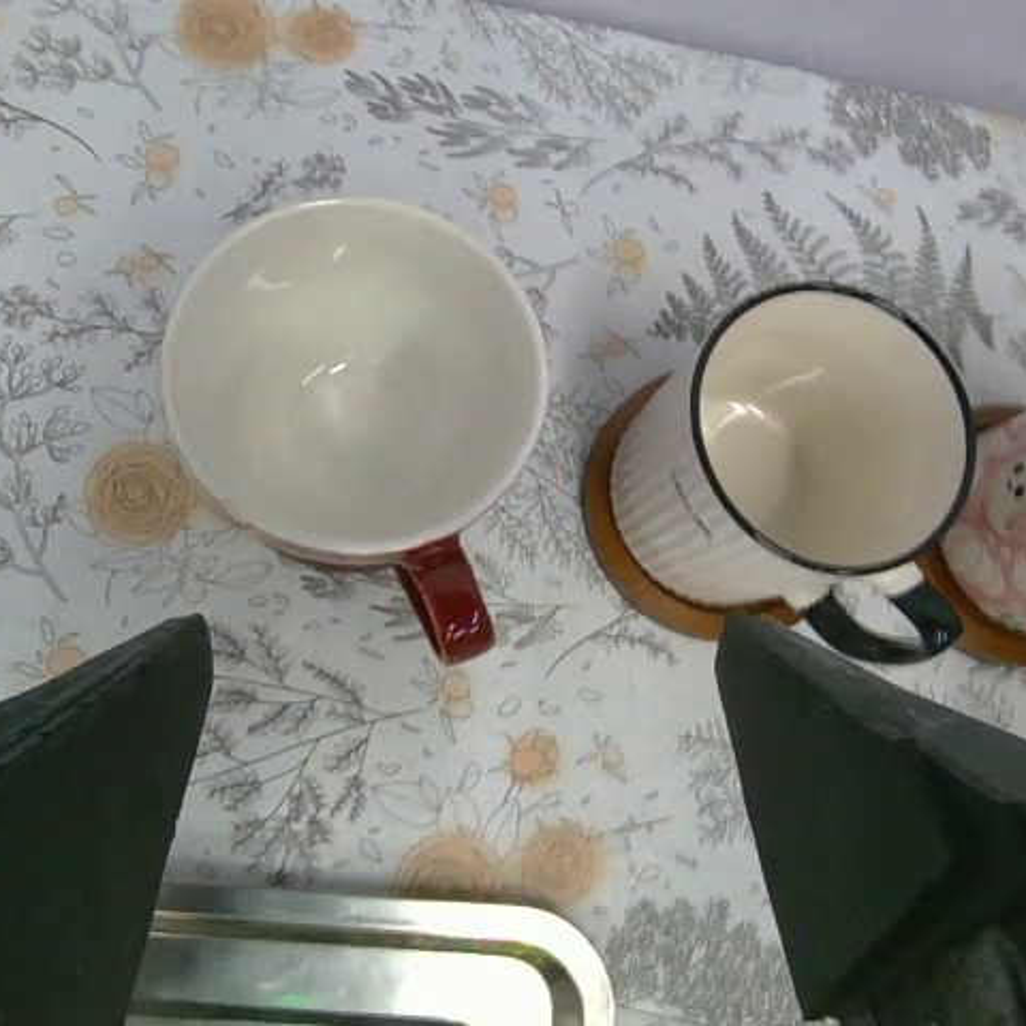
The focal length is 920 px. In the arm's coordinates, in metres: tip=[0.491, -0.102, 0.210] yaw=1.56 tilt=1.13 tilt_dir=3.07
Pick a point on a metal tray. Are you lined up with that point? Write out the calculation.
Metal tray: at (259, 956)
Where the gripper would land, going straight down: (392, 704)
Error right in the image ≈ -0.043 m
Error up in the image ≈ -0.084 m
Image right, in the arm's axes = (cos(yaw), sin(yaw)) = (cos(1.56), sin(1.56)) = (0.011, 1.000)
Image up, in the arm's axes = (-sin(yaw), cos(yaw)) = (-1.000, 0.011)
Move = error right × image right + error up × image up = -0.043 × (0.011, 1.000) + (-0.084) × (-1.000, 0.011) = (0.084, -0.044) m
Goal = tip + move = (0.491, -0.102) + (0.084, -0.044) = (0.575, -0.146) m
Distance to move = √(0.084² + (-0.044)²) = 0.095 m
Lined up (within 0.02 m)? 0.095 ≥ 0.02, so no
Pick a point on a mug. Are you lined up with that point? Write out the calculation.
Mug: at (353, 347)
Where the gripper would land, going straight down: (392, 704)
Error right in the image ≈ -0.019 m
Error up in the image ≈ 0.125 m
Image right, in the arm's axes = (cos(yaw), sin(yaw)) = (cos(1.56), sin(1.56)) = (0.011, 1.000)
Image up, in the arm's axes = (-sin(yaw), cos(yaw)) = (-1.000, 0.011)
Move = error right × image right + error up × image up = -0.019 × (0.011, 1.000) + 0.125 × (-1.000, 0.011) = (-0.125, -0.018) m
Goal = tip + move = (0.491, -0.102) + (-0.125, -0.018) = (0.366, -0.120) m
Distance to move = √((-0.125)² + (-0.018)²) = 0.126 m
Lined up (within 0.02 m)? 0.126 ≥ 0.02, so no
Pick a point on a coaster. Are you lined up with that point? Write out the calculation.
Coaster: at (687, 618)
Where the gripper would land, going straight down: (392, 704)
Error right in the image ≈ 0.110 m
Error up in the image ≈ 0.033 m
Image right, in the arm's axes = (cos(yaw), sin(yaw)) = (cos(1.56), sin(1.56)) = (0.011, 1.000)
Image up, in the arm's axes = (-sin(yaw), cos(yaw)) = (-1.000, 0.011)
Move = error right × image right + error up × image up = 0.110 × (0.011, 1.000) + 0.033 × (-1.000, 0.011) = (-0.032, 0.110) m
Goal = tip + move = (0.491, -0.102) + (-0.032, 0.110) = (0.459, 0.008) m
Distance to move = √((-0.032)² + 0.110²) = 0.115 m
Lined up (within 0.02 m)? 0.115 ≥ 0.02, so no
